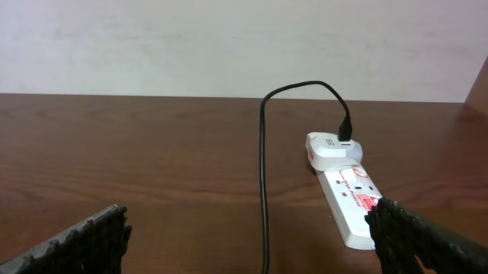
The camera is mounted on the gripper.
Q1. Under 40 cm from my fingertips to the white adapter seen at column 332, row 148? Answer yes or no.
A1. yes

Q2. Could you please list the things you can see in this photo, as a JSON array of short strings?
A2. ["brown wooden surface", "white wall", "white device", "black cable with a plug", "two black gripper fingers"]

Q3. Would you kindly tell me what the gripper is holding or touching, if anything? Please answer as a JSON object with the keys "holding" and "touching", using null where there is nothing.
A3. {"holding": null, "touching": null}

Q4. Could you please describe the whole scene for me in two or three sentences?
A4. A brown wood-grain surface stretches back to a plain white wall. Towards the right lies a long white device with some small reddish markings, and a black cable arches over to a plug at its far end. The dark tips of a gripper's two fingers show in the lower left and lower right of the view.

